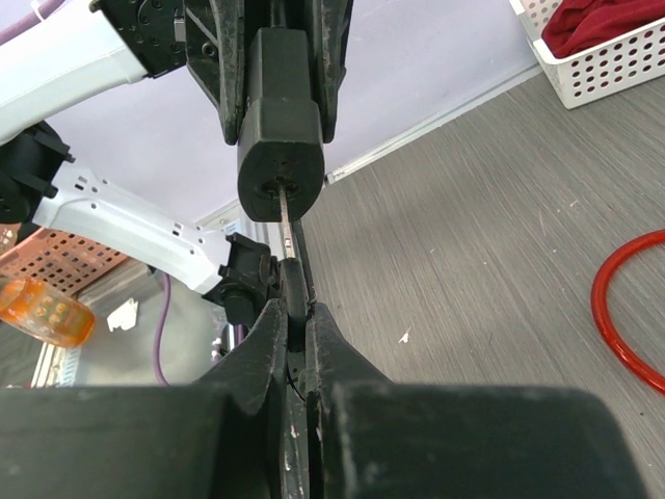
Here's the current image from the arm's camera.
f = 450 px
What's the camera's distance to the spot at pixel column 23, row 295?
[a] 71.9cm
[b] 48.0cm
a
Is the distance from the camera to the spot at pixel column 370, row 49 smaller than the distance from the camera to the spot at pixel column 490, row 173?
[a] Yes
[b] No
b
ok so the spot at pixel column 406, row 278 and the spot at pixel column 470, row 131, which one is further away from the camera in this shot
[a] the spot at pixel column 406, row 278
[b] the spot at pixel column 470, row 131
b
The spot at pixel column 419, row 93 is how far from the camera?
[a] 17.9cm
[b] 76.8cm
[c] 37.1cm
b
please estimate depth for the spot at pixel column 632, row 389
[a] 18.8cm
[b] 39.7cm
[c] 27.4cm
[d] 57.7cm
b
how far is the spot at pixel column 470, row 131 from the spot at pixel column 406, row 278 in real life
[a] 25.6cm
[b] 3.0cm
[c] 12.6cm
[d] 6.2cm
a
